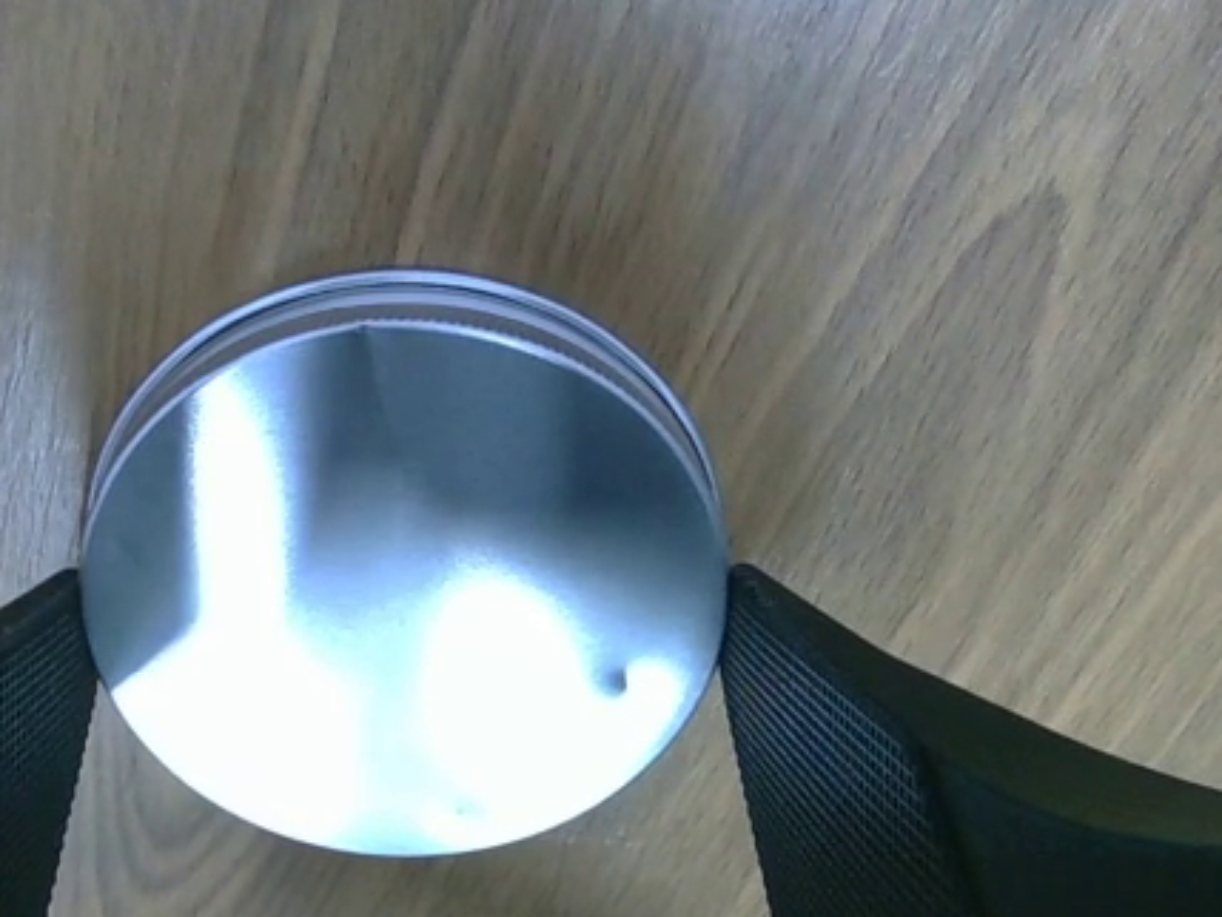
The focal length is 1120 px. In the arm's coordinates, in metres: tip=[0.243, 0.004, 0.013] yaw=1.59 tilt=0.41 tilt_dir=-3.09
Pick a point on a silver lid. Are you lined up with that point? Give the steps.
Silver lid: at (408, 551)
Going straight down, the gripper lands at: (406, 598)
Error right in the image ~ 0.001 m
Error up in the image ~ 0.014 m
Image right, in the arm's axes = (cos(yaw), sin(yaw)) = (cos(1.59), sin(1.59)) = (-0.019, 1.000)
Image up, in the arm's axes = (-sin(yaw), cos(yaw)) = (-1.000, -0.019)
Move = error right * image right + error up * image up = 0.001 * (-0.019, 1.000) + 0.014 * (-1.000, -0.019) = (-0.014, 0.001) m
New position = tip + move = (0.243, 0.004) + (-0.014, 0.001) = (0.229, 0.005) m
Length of the move = sqrt((-0.014)**2 + 0.001**2) = 0.014 m
Lined up (within 0.02 m)? 0.014 < 0.02, so yes
